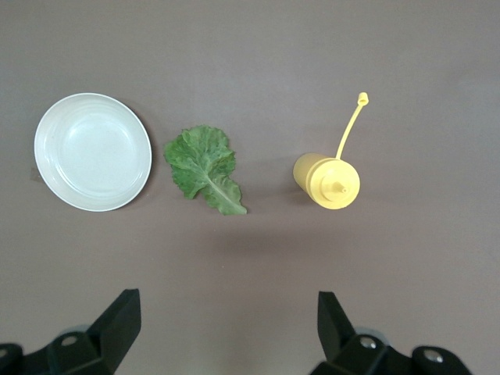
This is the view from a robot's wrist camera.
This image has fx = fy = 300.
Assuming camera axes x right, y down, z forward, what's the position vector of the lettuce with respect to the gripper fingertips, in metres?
(-0.068, -0.094, 0.348)
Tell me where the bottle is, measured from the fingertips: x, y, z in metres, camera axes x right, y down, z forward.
(0.102, -0.069, 0.198)
